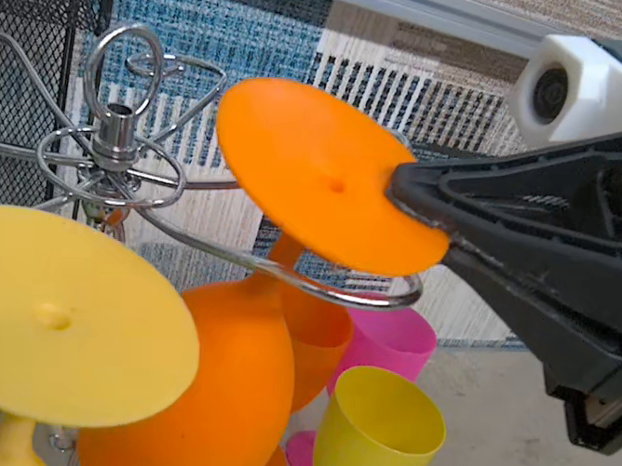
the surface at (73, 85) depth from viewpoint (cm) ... 52.9
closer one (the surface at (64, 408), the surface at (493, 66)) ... surface at (64, 408)
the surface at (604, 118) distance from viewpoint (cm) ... 25.6
